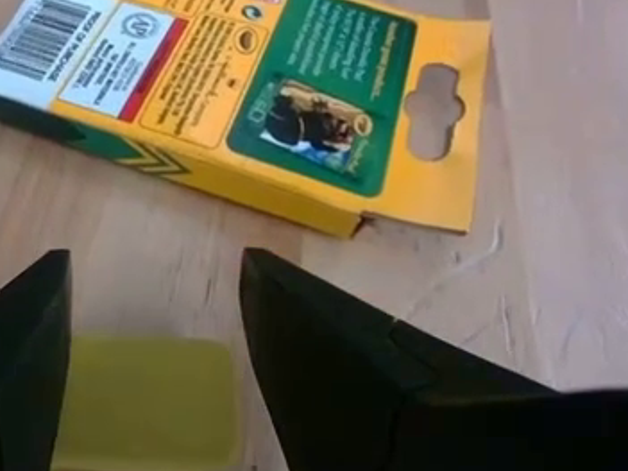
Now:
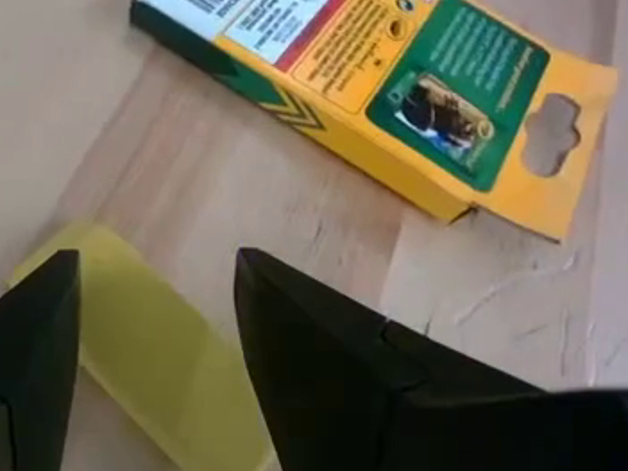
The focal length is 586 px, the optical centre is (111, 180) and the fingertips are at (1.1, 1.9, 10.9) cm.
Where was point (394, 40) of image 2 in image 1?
[246, 54]
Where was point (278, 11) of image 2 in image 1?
[115, 57]
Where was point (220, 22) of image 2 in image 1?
[54, 86]
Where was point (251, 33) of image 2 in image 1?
[89, 88]
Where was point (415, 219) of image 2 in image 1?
[314, 242]
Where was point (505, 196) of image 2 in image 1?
[397, 194]
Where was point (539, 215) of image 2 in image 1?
[438, 207]
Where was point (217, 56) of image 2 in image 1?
[57, 124]
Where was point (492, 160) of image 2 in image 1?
[376, 157]
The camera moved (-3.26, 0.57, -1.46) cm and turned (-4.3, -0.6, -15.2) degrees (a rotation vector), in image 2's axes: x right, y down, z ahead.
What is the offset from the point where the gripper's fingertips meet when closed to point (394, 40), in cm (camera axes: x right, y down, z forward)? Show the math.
In image 1: (246, 54)
Lens distortion: small
Corrected for the turn = (246, 54) rotated by (4.3, 0.6, 15.2) degrees = (290, 49)
Shift in x = 290 - 394 = -104 px
Pixels from centre = 290 - 111 = 179 px
Depth = (focal length * move right - pixels from centre * move ahead) / shift = (586 * (-3.26) - 179 * (-1.46)) / (-104) = (-1910.36 - (-261.34)) / (-104) = -1649.02 / (-104) = 15.9 cm
Right of the camera = (x - centre x) * depth / focal length = (394 - 111) * 15.9 / 586 = 7.7 cm
Down from the camera = (y - centre y) * depth / focal length = (40 - 180) * 15.9 / 586 = -3.8 cm
Offset = (right, down, depth) - fingertips = (7.7, -3.8, 15.9) - (1.1, 1.9, 10.9) = (6.6, -5.7, 5.0) cm
Between the fingers? no
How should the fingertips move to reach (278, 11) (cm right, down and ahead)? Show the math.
In image 1: (115, 57)
Lens distortion: small
Corrected for the turn = (115, 57) rotated by (4.3, 0.6, 15.2) degrees = (160, 17)
Shift in x = 160 - 278 = -118 px
Pixels from centre = 160 - 111 = 49 px
Depth = (focal length * move right - pixels from centre * move ahead) / shift = (586 * (-3.26) - 49 * (-1.46)) / (-118) = (-1910.36 - (-71.54)) / (-118) = -1838.82 / (-118) = 15.6 cm
Right of the camera = (x - centre x) * depth / focal length = (278 - 111) * 15.6 / 586 = 4.4 cm
Down from the camera = (y - centre y) * depth / focal length = (11 - 180) * 15.6 / 586 = -4.5 cm
Offset = (right, down, depth) - fingertips = (4.4, -4.5, 15.6) - (1.1, 1.9, 10.9) = (3.3, -6.4, 4.7) cm
Between the fingers? no
